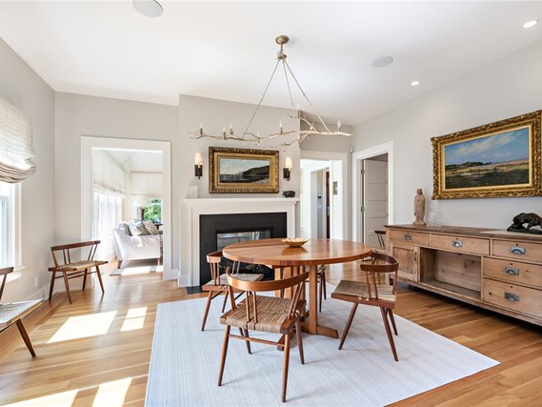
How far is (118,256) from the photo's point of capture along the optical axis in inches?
206

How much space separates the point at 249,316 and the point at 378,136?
4.30 metres

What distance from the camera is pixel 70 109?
12.3 ft

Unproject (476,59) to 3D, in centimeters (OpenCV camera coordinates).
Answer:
(237, -166, 302)

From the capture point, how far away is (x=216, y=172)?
4.06m

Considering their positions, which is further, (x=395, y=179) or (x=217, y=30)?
(x=395, y=179)

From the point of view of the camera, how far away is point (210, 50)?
9.16 feet

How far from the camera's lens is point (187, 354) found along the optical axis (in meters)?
2.03

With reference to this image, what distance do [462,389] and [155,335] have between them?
2335 mm

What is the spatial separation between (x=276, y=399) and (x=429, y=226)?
3.00 metres

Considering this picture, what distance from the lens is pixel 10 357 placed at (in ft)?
6.58

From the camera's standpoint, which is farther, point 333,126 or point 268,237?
point 333,126

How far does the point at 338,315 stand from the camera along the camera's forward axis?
9.00 feet

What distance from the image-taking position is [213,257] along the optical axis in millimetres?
2329

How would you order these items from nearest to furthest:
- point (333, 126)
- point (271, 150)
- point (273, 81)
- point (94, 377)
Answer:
1. point (94, 377)
2. point (273, 81)
3. point (271, 150)
4. point (333, 126)

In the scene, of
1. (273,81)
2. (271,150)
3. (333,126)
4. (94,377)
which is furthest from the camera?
(333,126)

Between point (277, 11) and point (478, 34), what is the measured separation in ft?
6.56

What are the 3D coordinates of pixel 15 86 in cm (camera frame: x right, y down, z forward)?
(-274, -126, 278)

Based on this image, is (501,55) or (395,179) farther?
(395,179)

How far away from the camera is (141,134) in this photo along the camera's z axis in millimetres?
4090

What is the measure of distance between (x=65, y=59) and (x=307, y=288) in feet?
12.9

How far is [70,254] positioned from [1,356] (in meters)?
1.90

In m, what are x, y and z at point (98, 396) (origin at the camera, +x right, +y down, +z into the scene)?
(-1.06, 1.19, 1.60)
